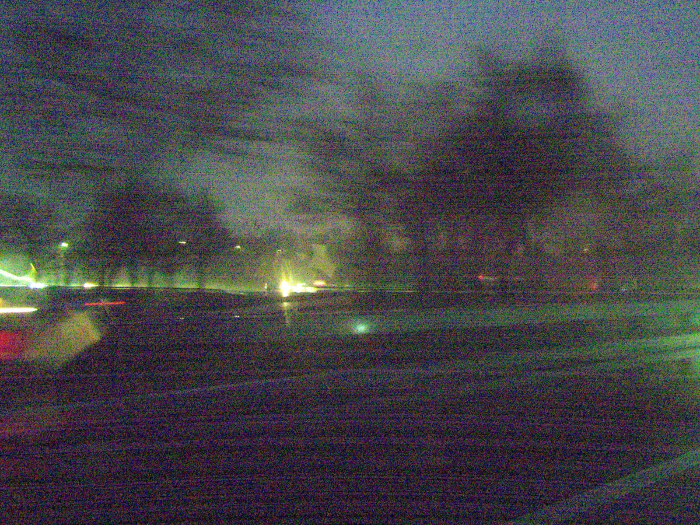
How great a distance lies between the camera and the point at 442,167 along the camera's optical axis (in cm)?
1308

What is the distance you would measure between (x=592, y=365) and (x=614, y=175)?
1250 centimetres

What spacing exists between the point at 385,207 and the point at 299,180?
441cm

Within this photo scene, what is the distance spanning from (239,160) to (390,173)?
5348mm

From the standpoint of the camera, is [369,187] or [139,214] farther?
[369,187]

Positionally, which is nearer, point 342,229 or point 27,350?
point 27,350

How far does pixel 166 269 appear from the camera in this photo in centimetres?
3863

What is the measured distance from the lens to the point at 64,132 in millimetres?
7186

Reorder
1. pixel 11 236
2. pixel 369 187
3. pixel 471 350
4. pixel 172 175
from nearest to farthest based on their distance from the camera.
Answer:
pixel 172 175, pixel 471 350, pixel 369 187, pixel 11 236

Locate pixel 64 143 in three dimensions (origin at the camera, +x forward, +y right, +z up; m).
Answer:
(8.24, -5.34, 2.14)

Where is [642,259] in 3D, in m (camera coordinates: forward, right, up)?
(16.85, 11.71, 0.13)

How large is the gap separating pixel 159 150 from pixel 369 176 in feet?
22.8

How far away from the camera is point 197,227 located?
35617 millimetres

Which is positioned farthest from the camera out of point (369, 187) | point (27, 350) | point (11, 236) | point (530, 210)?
point (11, 236)

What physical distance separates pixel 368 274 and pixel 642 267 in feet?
35.7

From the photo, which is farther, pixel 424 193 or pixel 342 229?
pixel 342 229

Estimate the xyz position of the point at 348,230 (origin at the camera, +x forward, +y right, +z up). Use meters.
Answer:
(19.01, -0.07, 1.35)

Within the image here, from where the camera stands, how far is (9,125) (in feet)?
23.9

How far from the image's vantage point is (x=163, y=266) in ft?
127

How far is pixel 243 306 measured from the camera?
1859 centimetres

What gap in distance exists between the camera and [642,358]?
4877 millimetres

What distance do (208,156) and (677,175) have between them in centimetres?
1729

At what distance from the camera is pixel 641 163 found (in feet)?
49.6
